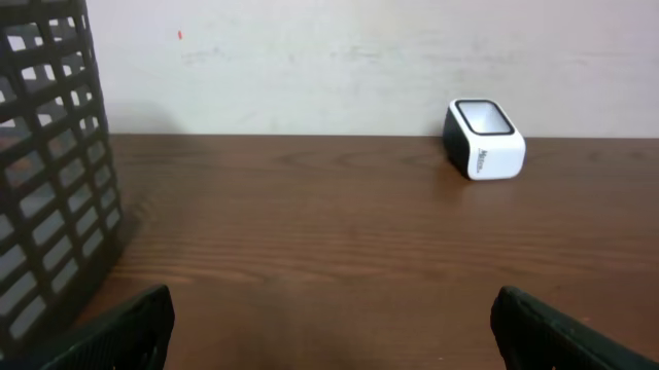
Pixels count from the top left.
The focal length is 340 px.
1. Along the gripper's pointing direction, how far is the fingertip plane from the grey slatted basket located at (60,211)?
140 mm
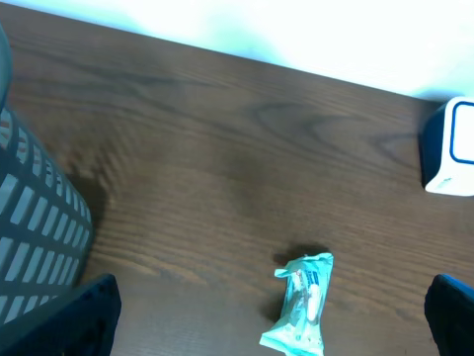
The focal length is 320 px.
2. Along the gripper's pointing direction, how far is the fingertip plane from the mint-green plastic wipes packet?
166 mm
